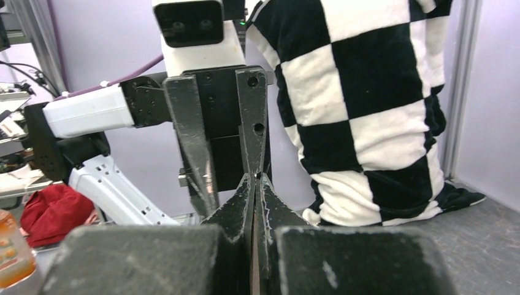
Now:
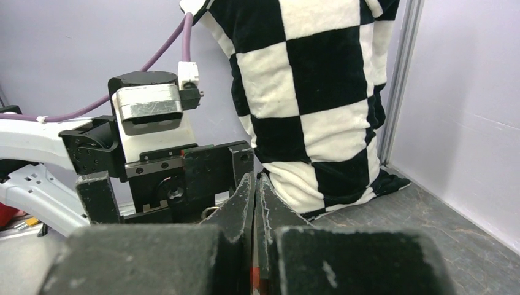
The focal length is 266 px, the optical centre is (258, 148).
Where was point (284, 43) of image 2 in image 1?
[329, 45]
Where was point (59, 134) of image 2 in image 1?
moved
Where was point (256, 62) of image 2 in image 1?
[301, 68]
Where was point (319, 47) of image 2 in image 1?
[366, 47]
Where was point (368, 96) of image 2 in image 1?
[424, 97]
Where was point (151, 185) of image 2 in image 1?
moved
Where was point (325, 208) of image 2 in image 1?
[383, 222]
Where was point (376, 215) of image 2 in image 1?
[445, 232]
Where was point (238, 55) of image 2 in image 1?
[283, 64]
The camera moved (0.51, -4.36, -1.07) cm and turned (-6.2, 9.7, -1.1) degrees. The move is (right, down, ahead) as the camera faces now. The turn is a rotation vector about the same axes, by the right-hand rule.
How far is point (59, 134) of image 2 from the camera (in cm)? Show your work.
In image 1: it moved, so can't triangulate
Estimated depth ≈ 30.5 cm
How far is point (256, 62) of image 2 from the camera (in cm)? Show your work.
In image 1: (301, 68)
Lens distortion: small
With the camera's turn undone = (301, 68) rotated by (6.2, -9.7, 1.1) degrees = (258, 37)
Shift in y = 37 - 62 = -25 px
Pixels from centre = 37 - 148 = -111 px
Depth = (focal length × move down - pixels from centre × move ahead) / shift = (266 × (-4.36) - (-111) × (-1.07)) / (-25) = (-1159.76 - 118.77) / (-25) = -1278.53 / (-25) = 51.1 cm
